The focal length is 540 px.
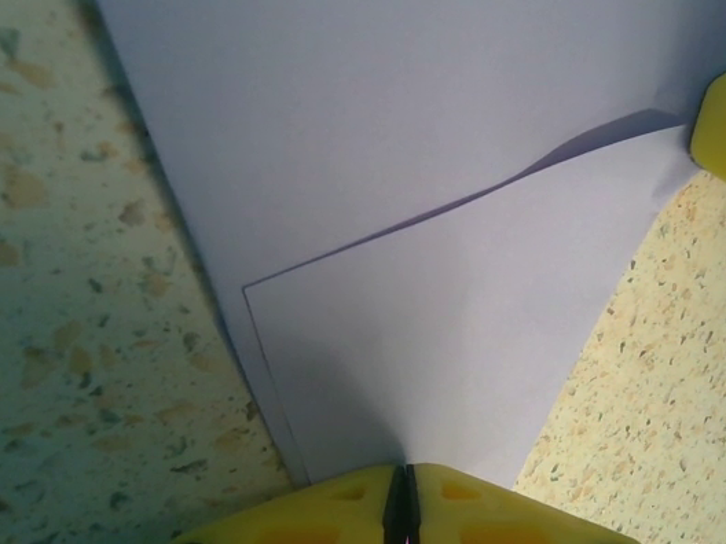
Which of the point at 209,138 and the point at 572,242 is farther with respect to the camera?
the point at 572,242

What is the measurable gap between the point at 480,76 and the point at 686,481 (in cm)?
13.9

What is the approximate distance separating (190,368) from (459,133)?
0.050 metres

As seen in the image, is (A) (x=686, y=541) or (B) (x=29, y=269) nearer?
(B) (x=29, y=269)

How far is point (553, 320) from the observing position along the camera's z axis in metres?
0.100

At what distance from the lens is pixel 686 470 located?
0.147 m

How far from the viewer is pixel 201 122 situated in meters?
0.062

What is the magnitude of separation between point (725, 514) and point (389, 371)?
16.2 centimetres

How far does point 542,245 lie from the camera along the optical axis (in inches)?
3.64

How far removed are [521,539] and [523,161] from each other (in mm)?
56

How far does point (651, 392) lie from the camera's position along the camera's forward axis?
0.126 metres

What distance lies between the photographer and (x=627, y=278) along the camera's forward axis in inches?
4.29

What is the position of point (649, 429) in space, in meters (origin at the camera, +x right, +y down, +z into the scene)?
(0.073, 0.040, 0.130)

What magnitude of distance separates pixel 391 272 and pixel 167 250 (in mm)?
31

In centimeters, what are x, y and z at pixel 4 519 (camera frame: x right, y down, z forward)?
(-4.1, 2.9, 6.2)

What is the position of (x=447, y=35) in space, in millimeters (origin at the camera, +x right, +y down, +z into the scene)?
(12, -33, 74)

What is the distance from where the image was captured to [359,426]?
8.4 centimetres

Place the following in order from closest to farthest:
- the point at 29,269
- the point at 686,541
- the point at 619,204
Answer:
the point at 29,269 → the point at 619,204 → the point at 686,541

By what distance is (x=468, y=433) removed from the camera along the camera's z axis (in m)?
0.097

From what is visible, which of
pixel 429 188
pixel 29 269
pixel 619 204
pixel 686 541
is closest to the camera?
pixel 29 269

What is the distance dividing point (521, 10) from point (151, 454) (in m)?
0.080

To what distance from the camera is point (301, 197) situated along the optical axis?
0.230ft
